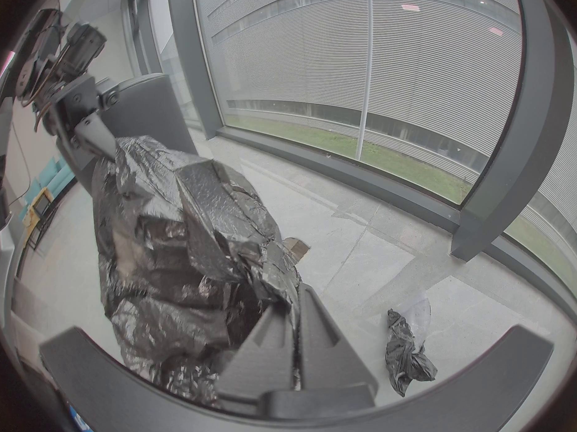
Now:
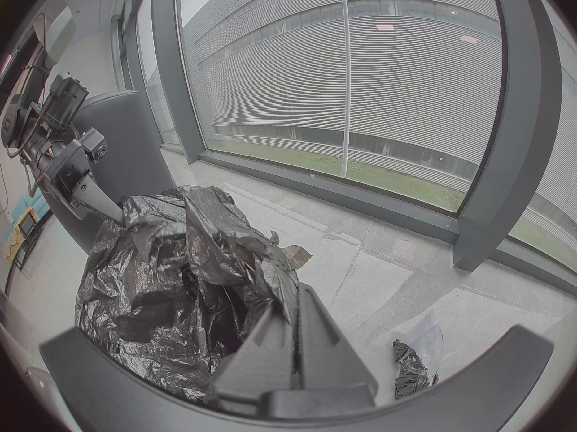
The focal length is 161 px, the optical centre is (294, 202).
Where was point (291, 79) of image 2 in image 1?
[310, 56]
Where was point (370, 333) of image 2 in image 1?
[369, 304]
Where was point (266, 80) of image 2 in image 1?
[284, 55]
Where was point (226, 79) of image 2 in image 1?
[242, 53]
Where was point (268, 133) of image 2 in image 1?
[285, 109]
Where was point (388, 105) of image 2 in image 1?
[407, 91]
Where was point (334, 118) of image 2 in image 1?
[352, 97]
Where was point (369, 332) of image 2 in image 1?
[367, 303]
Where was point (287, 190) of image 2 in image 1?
[302, 166]
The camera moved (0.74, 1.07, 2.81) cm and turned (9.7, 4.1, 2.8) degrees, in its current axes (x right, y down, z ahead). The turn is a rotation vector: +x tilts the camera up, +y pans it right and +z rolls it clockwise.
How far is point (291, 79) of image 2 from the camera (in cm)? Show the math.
Match in image 1: (310, 56)
Lens distortion: too large to triangulate
Depth ≈ 44.0 cm
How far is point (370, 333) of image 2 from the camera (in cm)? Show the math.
Match in image 1: (369, 304)
Lens distortion: too large to triangulate
Depth ≈ 22.5 cm
